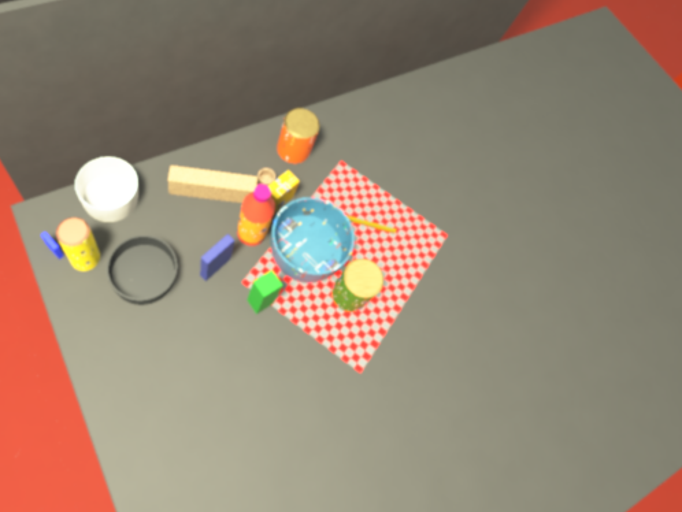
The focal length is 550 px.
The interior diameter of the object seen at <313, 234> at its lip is 6 inches.
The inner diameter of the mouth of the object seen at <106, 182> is 4 inches.
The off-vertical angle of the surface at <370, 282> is 90°.
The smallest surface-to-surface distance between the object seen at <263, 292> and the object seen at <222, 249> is 3 inches.
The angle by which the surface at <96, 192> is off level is 0°.
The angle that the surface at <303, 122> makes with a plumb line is 90°.
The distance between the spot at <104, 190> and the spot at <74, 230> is 8 inches.
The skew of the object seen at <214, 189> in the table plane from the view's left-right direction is 1°.
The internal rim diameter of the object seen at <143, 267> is 5 inches.
